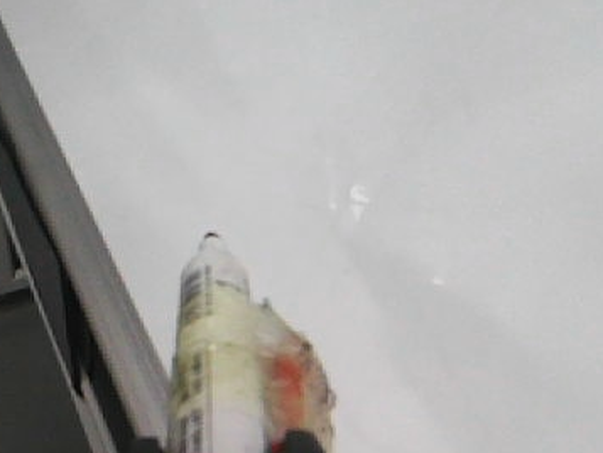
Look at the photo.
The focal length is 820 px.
The real-world distance between the white marker near (215,396) and the spot at pixel (98,149) is approximately 25 cm.
The real-world distance between the spot at pixel (122,352) and the spot at pixel (517,39) is approximately 17 cm.
The real-world distance between the spot at pixel (250,315) and the spot at pixel (43,396) is approximately 119 cm.
The real-world distance between the spot at pixel (512,136) and the spot at pixel (257,316) is approximately 13 cm.
The additional distance from the camera to the spot at pixel (257,316), beyond the white marker near (215,396), is 3 cm.
Of the pair the spot at pixel (122,352) and the spot at pixel (43,396), the one farther out is the spot at pixel (43,396).
Comparing how far the spot at pixel (250,315) and the spot at pixel (98,149) are from the camera, the nearer is the spot at pixel (250,315).
